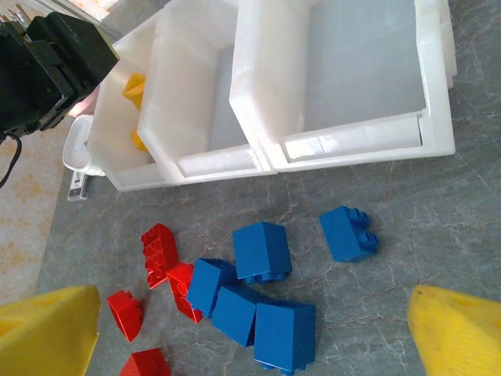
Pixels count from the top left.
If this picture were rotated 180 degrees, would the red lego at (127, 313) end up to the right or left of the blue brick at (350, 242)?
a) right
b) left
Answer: a
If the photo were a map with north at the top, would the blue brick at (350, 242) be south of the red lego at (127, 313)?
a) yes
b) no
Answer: b
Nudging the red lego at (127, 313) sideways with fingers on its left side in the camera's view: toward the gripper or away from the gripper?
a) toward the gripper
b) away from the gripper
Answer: a
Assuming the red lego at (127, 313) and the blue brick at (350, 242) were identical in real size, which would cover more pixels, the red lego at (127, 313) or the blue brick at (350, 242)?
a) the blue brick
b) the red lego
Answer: a
